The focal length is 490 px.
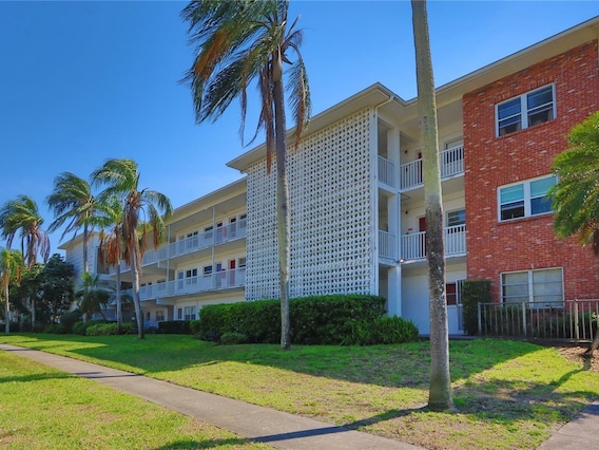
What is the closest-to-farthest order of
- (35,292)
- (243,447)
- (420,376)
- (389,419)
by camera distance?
(243,447) → (389,419) → (420,376) → (35,292)

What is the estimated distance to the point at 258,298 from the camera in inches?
924

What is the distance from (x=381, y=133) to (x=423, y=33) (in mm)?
13675

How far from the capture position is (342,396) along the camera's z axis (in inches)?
325

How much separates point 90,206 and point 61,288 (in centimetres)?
1370

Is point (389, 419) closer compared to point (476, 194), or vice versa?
point (389, 419)

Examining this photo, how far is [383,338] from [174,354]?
6813mm

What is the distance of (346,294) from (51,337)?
2111 cm

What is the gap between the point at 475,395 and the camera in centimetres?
803

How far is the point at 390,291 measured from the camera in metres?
19.7

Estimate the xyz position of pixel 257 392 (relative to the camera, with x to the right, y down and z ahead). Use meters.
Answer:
(-0.76, 3.03, 8.89)

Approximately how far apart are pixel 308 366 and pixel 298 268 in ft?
31.0

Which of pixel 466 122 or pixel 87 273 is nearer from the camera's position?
pixel 466 122

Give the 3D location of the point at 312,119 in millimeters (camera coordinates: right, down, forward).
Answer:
(555, -4450, 20814)

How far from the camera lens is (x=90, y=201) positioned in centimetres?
3760

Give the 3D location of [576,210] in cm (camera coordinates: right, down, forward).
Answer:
(617, -32, 1107)

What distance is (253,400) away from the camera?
8.11 m

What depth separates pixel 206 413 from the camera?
7269 millimetres

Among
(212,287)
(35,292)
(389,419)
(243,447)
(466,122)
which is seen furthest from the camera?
(35,292)

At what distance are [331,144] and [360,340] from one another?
9005 millimetres

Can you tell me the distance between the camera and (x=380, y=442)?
5701 mm

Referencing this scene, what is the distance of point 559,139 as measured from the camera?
52.9 ft

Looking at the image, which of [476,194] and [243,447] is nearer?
[243,447]
